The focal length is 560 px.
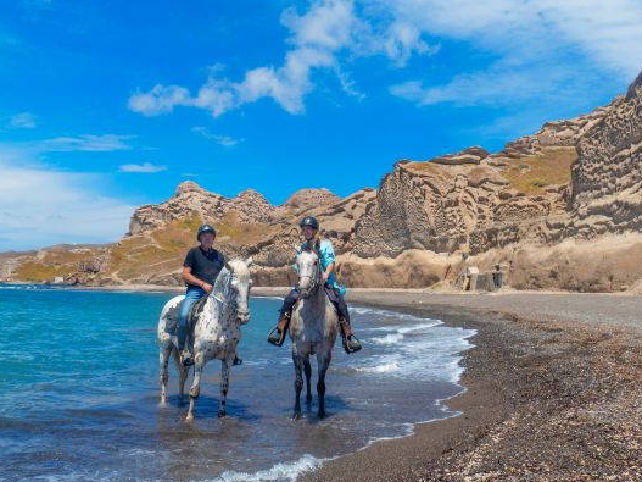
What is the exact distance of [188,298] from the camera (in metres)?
10.1

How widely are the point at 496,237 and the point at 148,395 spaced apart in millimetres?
46427

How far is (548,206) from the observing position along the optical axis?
60380 millimetres

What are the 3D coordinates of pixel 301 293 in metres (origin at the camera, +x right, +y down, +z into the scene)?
(-0.31, 0.83, 8.93)

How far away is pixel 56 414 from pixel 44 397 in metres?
1.91

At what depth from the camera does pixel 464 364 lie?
15.8m

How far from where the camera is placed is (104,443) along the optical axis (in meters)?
8.36

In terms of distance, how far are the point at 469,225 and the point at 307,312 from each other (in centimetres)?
5699

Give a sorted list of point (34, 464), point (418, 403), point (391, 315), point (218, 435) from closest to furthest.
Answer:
point (34, 464), point (218, 435), point (418, 403), point (391, 315)

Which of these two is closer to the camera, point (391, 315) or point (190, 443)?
point (190, 443)

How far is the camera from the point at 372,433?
8.97 meters

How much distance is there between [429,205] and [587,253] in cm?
2907

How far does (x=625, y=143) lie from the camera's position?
41.8 meters

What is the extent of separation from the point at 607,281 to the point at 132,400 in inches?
1326

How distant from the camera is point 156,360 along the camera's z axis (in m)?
18.3

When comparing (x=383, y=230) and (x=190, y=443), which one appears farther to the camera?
(x=383, y=230)

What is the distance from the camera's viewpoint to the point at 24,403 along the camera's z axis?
36.6ft

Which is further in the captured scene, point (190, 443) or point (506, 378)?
point (506, 378)

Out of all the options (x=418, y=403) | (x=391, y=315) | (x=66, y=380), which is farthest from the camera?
(x=391, y=315)

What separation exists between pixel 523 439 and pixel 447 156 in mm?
75294

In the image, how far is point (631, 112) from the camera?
138 feet

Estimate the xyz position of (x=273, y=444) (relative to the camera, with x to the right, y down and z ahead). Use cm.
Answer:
(-71, 301, 838)

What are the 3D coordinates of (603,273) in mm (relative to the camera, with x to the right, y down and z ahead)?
(18168, 2109, 37346)
